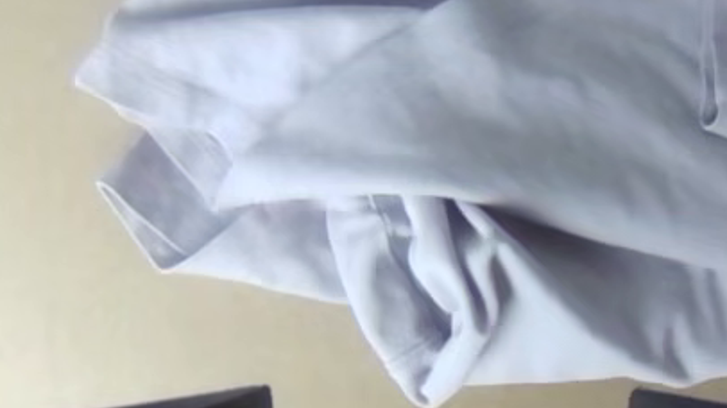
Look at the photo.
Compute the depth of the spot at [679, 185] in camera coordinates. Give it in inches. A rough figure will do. It's about 8 in away.
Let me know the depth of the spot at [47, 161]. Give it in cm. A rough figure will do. That's 26 cm.
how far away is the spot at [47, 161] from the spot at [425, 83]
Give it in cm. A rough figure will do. Around 17 cm, point to point.
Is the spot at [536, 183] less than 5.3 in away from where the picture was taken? No
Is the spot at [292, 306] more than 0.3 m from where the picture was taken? No
